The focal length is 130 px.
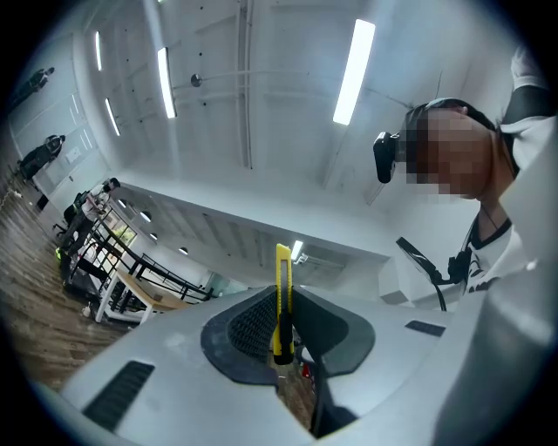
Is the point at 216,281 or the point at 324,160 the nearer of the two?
the point at 324,160

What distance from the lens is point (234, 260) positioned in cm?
736.4

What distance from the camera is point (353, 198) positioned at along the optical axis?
229.6 centimetres

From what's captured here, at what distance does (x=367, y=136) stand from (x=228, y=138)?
2.625 metres

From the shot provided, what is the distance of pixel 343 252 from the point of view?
1802 mm

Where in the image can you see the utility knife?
(282, 296)

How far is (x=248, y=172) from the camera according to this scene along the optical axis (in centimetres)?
256.8

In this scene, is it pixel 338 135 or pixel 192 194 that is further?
pixel 192 194

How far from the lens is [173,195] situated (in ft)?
6.677

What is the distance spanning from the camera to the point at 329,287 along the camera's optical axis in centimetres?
413.9

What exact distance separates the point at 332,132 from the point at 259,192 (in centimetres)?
157.6

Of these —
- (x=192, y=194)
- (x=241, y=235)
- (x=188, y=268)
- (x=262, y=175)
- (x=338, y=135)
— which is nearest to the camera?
(x=338, y=135)

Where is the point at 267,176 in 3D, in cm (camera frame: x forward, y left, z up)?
(249.9, 28.5, 91.3)

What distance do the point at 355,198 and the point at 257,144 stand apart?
2089 mm

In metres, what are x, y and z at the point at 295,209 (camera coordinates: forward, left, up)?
(2.031, -0.206, 0.208)

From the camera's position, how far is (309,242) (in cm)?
185.5

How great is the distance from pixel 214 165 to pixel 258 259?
16.613 feet

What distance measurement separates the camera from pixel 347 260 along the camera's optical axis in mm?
3518
